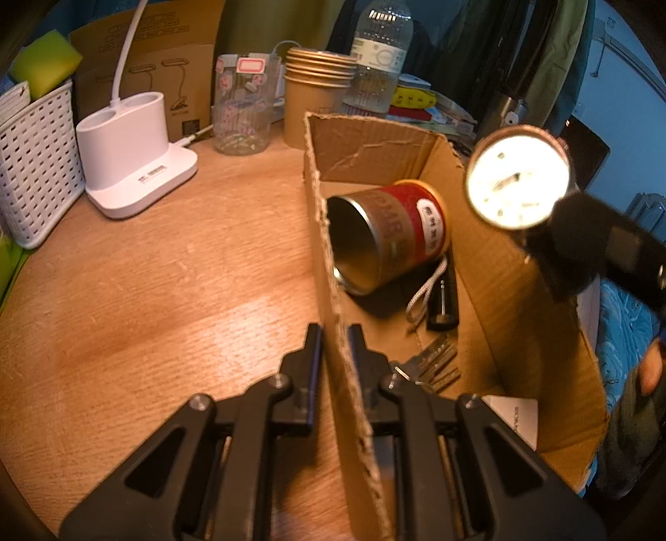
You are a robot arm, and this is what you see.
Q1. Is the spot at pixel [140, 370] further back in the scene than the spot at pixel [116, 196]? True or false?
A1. False

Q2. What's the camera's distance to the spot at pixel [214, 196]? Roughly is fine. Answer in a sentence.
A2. The spot at pixel [214, 196] appears at a camera distance of 185 mm.

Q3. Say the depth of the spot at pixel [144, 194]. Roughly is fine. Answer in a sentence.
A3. The spot at pixel [144, 194] appears at a camera distance of 154 mm.

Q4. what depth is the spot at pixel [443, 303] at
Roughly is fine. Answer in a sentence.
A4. The spot at pixel [443, 303] lies at roughly 141 mm from the camera.

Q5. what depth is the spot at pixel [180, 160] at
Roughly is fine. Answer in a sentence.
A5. The picture puts the spot at pixel [180, 160] at a depth of 191 mm.

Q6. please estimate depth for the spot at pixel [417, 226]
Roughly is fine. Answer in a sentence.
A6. The range from the camera to the spot at pixel [417, 226] is 125 mm.

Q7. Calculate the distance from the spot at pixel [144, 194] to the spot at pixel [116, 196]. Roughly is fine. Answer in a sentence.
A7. Going straight from the spot at pixel [144, 194] to the spot at pixel [116, 196] covers 28 mm.

